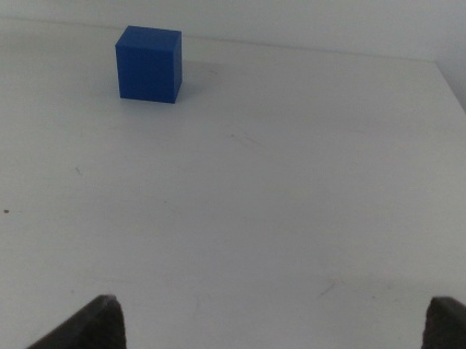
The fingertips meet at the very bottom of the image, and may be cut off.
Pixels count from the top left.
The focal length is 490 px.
Give the two-axis move, ignoring depth, that centers the gripper on the blue cube. Tell me briefly. Jog 10 centimetres to the left and 5 centimetres up.
Approach-axis distance from fingertips to the blue cube, please. Tell me briefly. 36 centimetres in the pointing direction.
